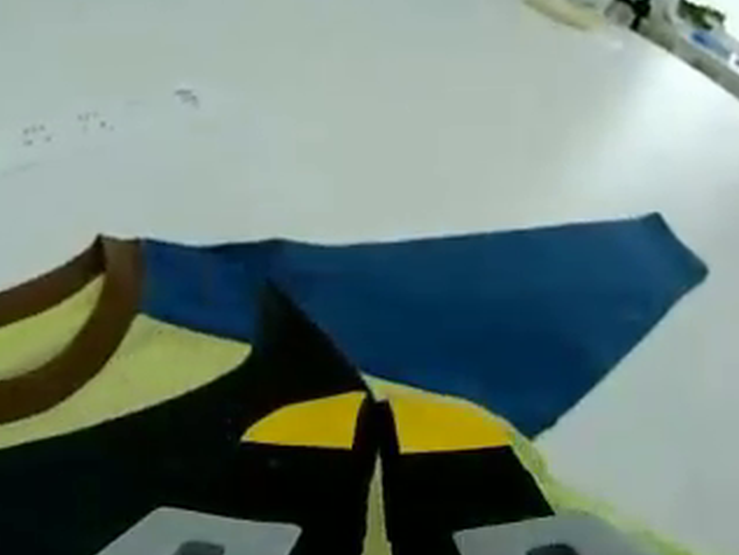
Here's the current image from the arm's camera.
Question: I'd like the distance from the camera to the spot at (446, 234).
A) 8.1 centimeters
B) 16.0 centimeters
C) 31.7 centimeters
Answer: C) 31.7 centimeters

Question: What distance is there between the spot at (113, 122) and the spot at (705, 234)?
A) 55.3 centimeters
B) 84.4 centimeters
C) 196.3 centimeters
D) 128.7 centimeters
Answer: A) 55.3 centimeters

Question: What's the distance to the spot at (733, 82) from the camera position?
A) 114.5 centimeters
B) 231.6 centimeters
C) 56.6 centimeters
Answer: B) 231.6 centimeters

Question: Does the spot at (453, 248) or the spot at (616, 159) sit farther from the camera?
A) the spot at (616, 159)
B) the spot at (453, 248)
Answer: A) the spot at (616, 159)

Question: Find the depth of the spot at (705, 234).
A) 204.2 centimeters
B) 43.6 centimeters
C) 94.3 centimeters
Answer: B) 43.6 centimeters

